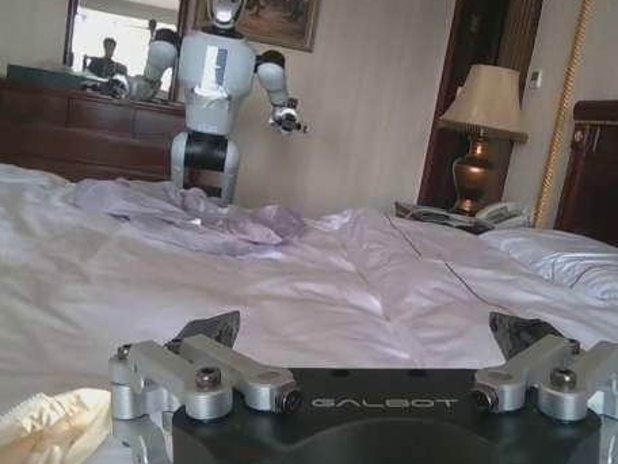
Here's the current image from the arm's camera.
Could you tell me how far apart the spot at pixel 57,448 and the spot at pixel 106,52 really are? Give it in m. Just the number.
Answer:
3.42
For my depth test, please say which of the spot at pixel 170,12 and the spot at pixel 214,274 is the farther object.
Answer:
spot at pixel 170,12
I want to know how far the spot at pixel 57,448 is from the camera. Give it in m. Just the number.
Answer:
0.45
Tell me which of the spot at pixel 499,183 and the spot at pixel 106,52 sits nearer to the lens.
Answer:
spot at pixel 499,183
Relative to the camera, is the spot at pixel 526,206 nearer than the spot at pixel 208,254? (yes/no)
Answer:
No.
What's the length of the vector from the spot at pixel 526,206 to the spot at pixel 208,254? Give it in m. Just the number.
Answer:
1.71
